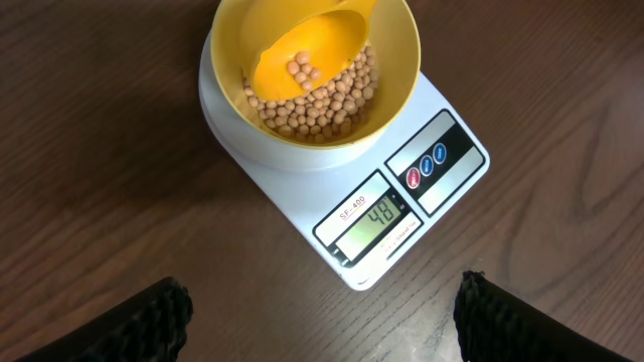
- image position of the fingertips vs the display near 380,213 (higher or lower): lower
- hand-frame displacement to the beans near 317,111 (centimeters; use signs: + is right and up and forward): -0.4, 1.9, 14.2
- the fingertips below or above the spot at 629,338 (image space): above
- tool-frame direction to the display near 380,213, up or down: down
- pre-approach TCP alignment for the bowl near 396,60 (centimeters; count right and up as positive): 4.7, 5.0
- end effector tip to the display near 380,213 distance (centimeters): 15.4
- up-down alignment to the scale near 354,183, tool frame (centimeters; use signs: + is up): -3.5
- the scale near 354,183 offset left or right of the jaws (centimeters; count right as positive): 2.3
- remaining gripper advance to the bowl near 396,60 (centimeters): 15.0
